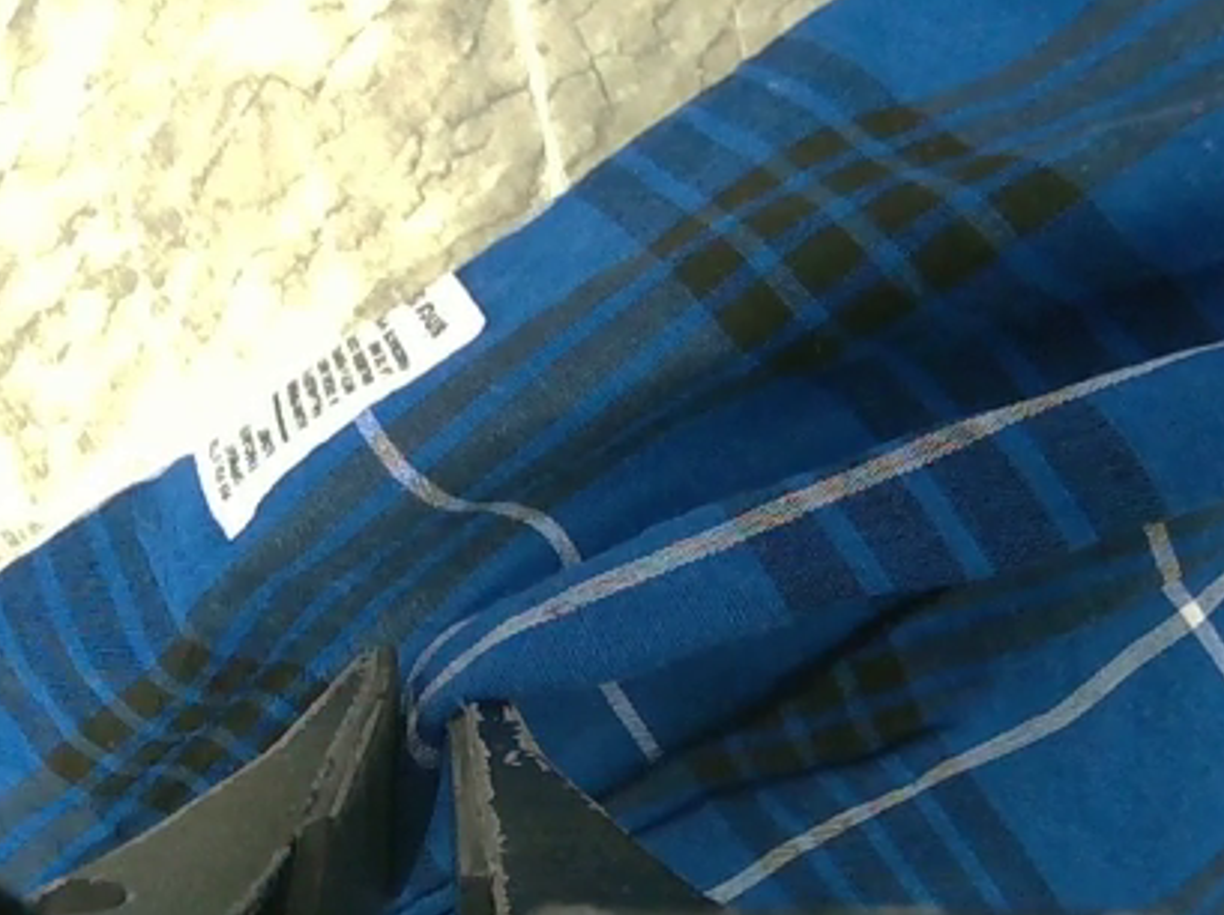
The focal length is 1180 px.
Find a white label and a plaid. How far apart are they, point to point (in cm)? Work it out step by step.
White label: at (390, 351), depth ~ 17.9 cm
Plaid: at (1021, 626), depth ~ 18.7 cm
Difference across the image ~ 10.9 cm
Depth difference = 18.7 - 17.9 = 0.8 cm
Total distance = sqrt(difference across the image**2 + depth difference**2) = sqrt(10.9**2 + 0.8**2) = 10.9 cm
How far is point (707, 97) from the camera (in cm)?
17.9
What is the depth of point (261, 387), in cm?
20.8
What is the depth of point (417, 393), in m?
0.171
